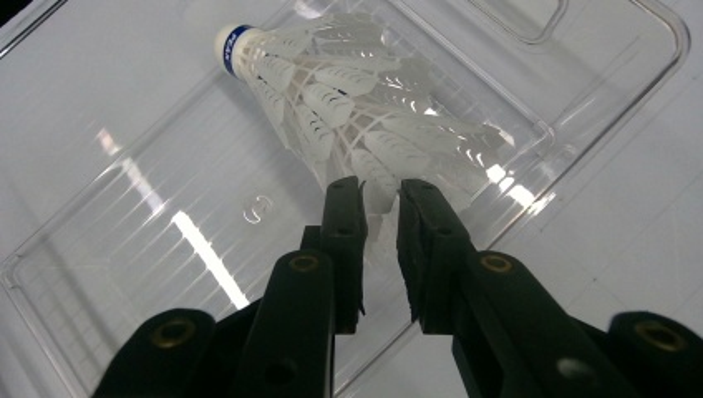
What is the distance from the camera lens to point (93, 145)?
0.20 m

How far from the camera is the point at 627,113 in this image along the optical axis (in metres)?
0.17

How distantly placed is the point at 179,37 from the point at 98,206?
0.344ft

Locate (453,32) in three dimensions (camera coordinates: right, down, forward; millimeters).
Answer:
(53, -86, 187)

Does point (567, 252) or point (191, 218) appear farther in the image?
point (191, 218)

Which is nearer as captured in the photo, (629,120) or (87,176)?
(629,120)

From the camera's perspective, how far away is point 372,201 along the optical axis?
0.12m

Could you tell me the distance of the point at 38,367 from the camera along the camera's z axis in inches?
7.16

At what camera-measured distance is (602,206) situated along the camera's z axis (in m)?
0.16

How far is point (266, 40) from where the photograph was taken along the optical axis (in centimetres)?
15.1

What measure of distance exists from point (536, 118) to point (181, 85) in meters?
0.19

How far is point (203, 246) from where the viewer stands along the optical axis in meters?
0.18

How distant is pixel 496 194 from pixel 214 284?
14.3 centimetres

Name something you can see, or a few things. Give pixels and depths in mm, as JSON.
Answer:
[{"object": "white shuttlecock", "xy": [349, 108], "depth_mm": 117}]

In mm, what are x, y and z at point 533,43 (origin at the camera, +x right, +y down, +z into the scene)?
(92, -78, 180)

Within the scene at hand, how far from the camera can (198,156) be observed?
0.624 ft

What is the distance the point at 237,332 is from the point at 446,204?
57mm

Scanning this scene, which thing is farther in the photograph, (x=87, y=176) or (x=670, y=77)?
(x=87, y=176)
